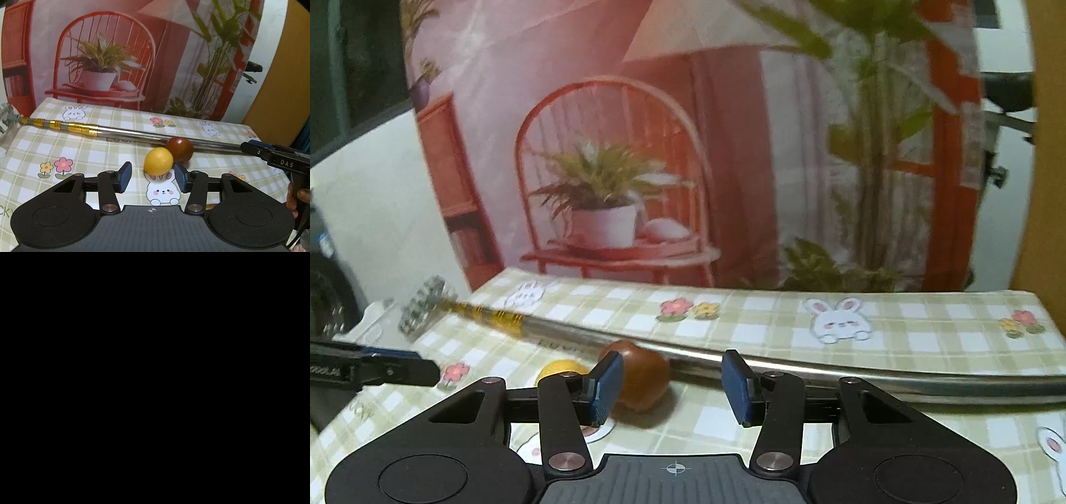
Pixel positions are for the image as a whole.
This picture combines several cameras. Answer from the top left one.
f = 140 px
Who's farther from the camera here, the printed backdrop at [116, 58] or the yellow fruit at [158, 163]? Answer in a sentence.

Seen from the camera, of the printed backdrop at [116, 58] and the yellow fruit at [158, 163] the further one is the printed backdrop.

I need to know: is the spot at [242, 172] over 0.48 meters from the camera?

No.

